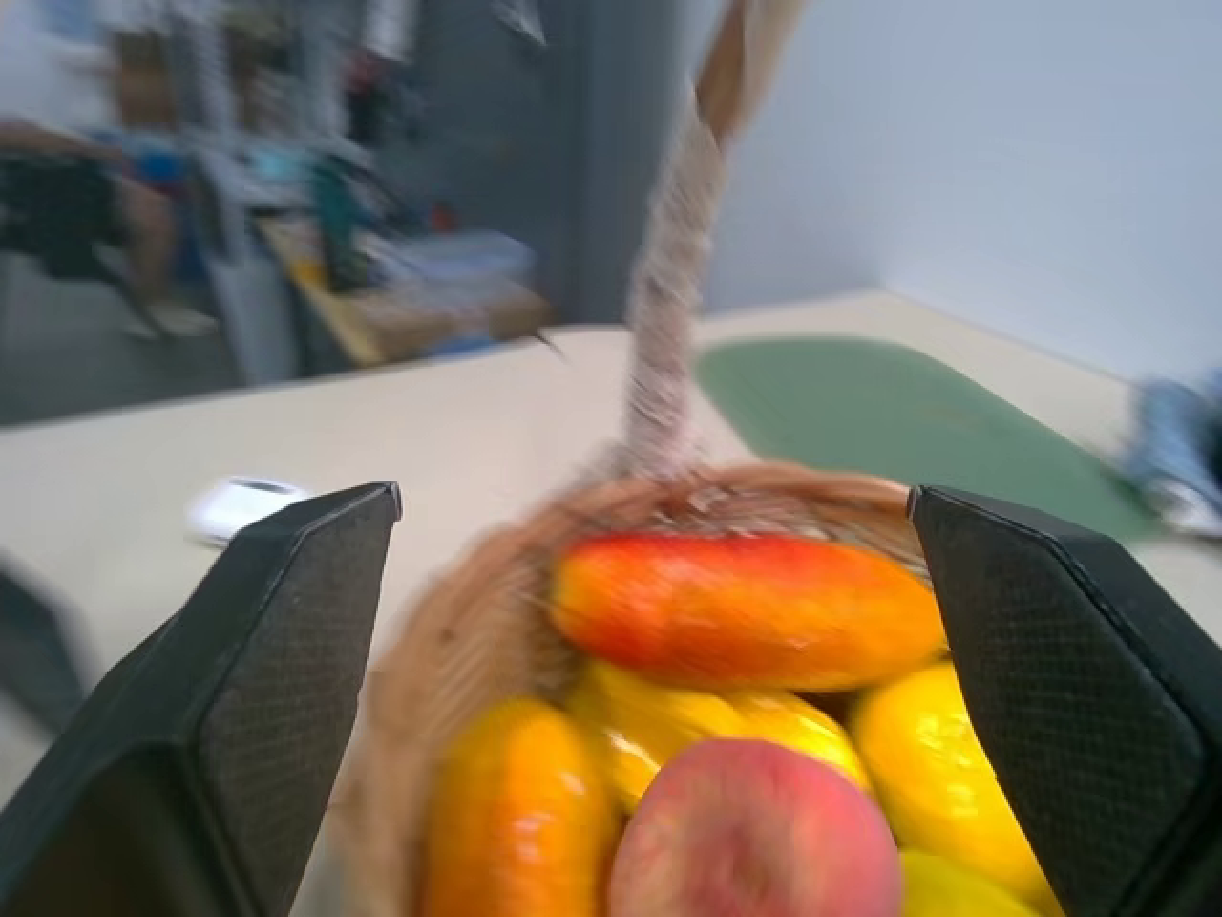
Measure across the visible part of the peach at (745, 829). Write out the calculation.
Physical size ~ 5.5 cm
Opposite edges: (625, 829), (886, 829)
Size in pixels = 886 - 625 = 261 px
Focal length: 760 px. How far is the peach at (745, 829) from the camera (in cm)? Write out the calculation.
Depth = focal length * physical size / size in pixels = 760 * 5.5 / 261 = 16.0 cm
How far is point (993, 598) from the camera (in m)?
0.08
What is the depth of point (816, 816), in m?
0.15
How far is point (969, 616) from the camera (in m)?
0.09
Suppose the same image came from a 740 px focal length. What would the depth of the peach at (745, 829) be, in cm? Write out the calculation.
Depth = focal length * physical size / size in pixels = 740 * 5.5 / 261 = 15.6 cm
